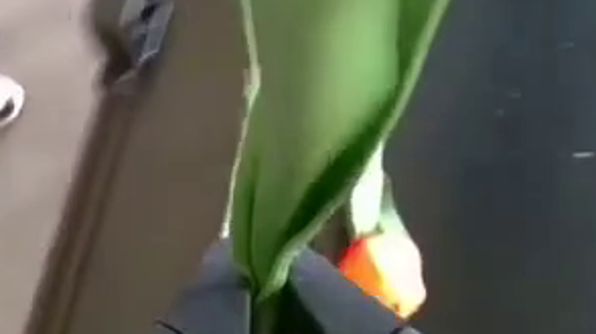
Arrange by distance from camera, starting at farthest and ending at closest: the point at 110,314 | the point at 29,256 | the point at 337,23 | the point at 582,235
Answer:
the point at 29,256 → the point at 582,235 → the point at 110,314 → the point at 337,23

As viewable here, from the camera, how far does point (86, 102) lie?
4.201ft

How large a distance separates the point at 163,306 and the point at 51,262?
0.066 m

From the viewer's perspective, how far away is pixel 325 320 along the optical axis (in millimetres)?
77

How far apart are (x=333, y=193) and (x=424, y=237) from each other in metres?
0.282

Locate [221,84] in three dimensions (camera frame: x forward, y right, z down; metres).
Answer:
(0.378, -0.045, -0.048)

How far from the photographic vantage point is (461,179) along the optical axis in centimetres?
37.4

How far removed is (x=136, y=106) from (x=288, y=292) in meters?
0.302

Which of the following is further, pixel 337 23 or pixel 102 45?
pixel 102 45

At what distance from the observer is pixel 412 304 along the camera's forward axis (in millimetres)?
326

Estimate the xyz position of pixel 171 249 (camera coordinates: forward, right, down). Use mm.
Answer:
(351, -69, 45)

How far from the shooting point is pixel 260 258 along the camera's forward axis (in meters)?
0.094

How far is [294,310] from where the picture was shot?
0.280 ft

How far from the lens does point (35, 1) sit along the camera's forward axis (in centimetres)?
133.0

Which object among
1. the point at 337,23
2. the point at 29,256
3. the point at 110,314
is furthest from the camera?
the point at 29,256

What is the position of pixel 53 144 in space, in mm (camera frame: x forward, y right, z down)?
(1253, -484, -44)

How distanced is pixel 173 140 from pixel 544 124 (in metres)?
0.207

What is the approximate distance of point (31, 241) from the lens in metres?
1.200

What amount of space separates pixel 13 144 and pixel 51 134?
79 millimetres

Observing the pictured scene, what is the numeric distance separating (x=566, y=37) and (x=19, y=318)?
107.0 cm

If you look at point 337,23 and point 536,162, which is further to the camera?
point 536,162

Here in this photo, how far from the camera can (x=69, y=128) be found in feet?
4.146
